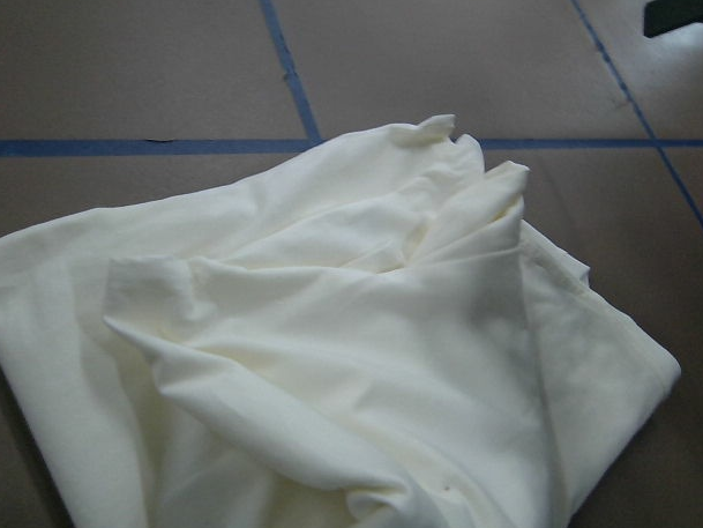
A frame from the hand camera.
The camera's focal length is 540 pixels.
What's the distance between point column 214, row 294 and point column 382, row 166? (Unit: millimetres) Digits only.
153
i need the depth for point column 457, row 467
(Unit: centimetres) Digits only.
26.4
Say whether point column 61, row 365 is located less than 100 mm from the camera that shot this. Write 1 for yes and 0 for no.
0
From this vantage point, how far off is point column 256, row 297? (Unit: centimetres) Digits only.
26.4
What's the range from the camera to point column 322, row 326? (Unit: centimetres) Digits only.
27.4
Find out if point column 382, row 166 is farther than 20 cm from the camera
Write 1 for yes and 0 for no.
1
